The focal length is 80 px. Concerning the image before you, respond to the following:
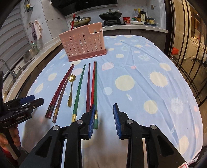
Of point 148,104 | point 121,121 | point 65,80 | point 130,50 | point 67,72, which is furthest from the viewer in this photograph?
point 130,50

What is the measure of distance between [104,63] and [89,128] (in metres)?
0.247

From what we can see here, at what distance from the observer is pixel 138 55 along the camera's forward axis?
0.952ft

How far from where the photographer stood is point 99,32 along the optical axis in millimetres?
261

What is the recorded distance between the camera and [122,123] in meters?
0.079

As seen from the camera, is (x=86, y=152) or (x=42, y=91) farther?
(x=42, y=91)

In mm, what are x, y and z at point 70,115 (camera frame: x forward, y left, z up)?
(169, 78, -66)

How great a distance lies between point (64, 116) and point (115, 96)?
0.432 feet

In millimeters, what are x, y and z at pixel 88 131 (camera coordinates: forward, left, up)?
(68, 15, -43)

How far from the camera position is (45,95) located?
9.03 inches

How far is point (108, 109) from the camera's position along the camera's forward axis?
0.544ft

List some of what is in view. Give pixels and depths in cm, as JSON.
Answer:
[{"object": "pink holder", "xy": [82, 44], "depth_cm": 29.0}]

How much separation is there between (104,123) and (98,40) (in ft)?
0.981

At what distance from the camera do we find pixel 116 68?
0.833 feet

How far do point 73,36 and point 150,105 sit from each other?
0.349m

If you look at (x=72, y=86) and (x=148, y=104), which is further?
(x=72, y=86)

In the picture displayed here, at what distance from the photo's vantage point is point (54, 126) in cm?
6.3

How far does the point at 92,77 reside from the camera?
0.797 ft
